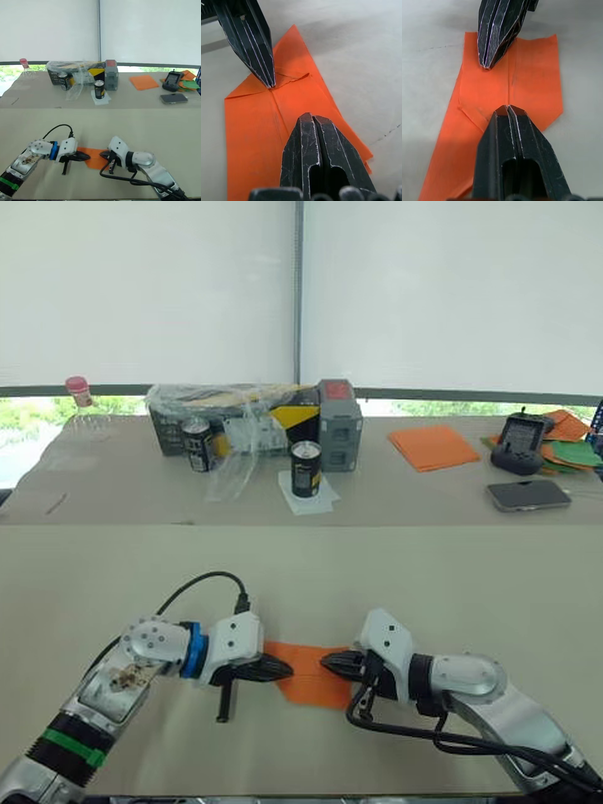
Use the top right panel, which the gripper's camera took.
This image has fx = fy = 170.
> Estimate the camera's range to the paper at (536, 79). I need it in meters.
~0.118 m
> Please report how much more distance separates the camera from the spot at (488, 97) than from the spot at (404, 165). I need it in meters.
~0.021 m
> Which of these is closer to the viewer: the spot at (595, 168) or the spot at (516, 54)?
the spot at (595, 168)
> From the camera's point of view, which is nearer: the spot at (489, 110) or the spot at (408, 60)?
the spot at (489, 110)
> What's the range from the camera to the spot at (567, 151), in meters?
~0.093 m
